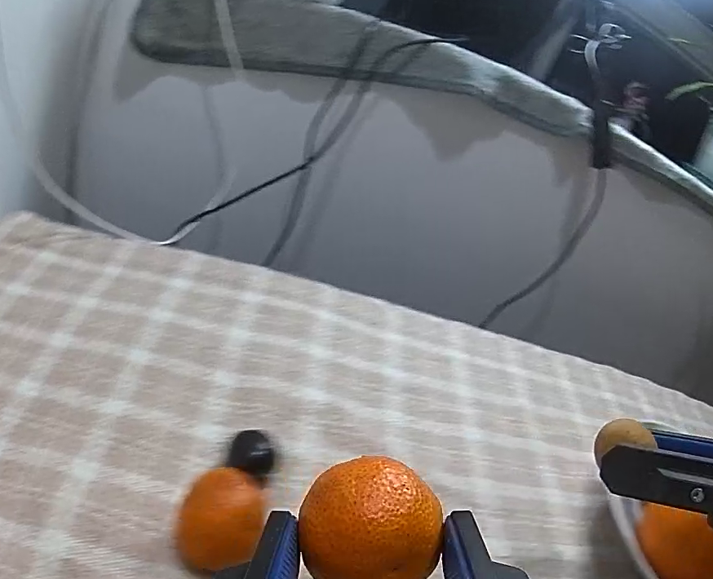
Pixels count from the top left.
Query: What's the as-the-crow-flies distance from point (411, 64) to the checked cloth located at (54, 376) (centimeters)?
Result: 36.9 cm.
Query: what's the real distance the grey-covered ledge located at (347, 42) to the orange located at (369, 528)
I need it in centimeters.
Result: 40.7 cm.
Query: Quick one: depth of the checked cloth located at (54, 376) (centimeters)?
Result: 21.5 cm.
Query: For this image, determine the depth of the grey-covered ledge located at (347, 42). I need it in centimeters.
Result: 40.3 cm.
Query: I need to know which is nearer the camera, the small dark fruit located at (254, 453) or the orange located at (369, 528).
Result: The orange.
Query: How much farther into the scene does point (411, 64) lie than point (37, 536) (centimeters)?
Result: 27.0 cm.
Query: Find the depth of point (412, 177). I need it in centimeters.
Result: 47.8 cm.
Query: How far from the small dark fruit located at (254, 453) is point (365, 69) (centimeters)?
Result: 34.6 cm.
